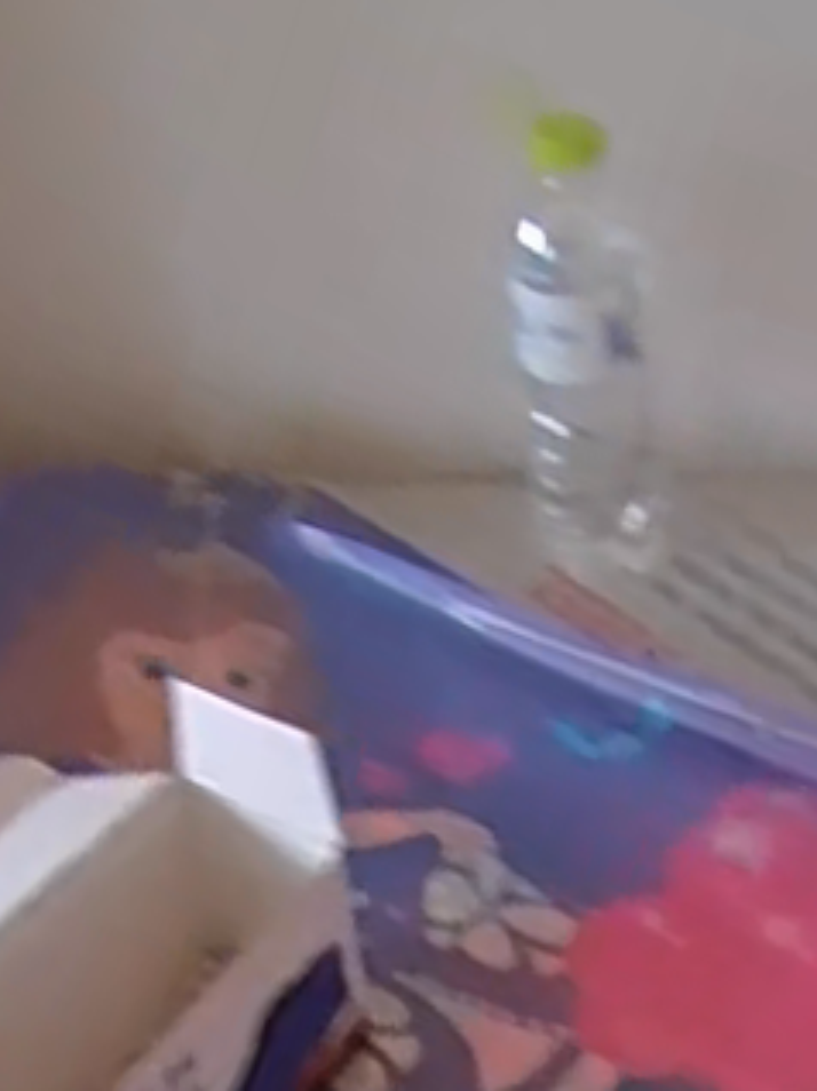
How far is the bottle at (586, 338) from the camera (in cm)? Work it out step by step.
Opposite edges: (566, 110), (601, 555)
True span: about 20.8 cm
Apparent span = sqrt((601 - 566)^2 + (555 - 110)^2) = 446 px
Focal length: about 1950 px
Distance = focal length * true span / apparent span = 1950 * 20.8 / 446 = 90.9 cm
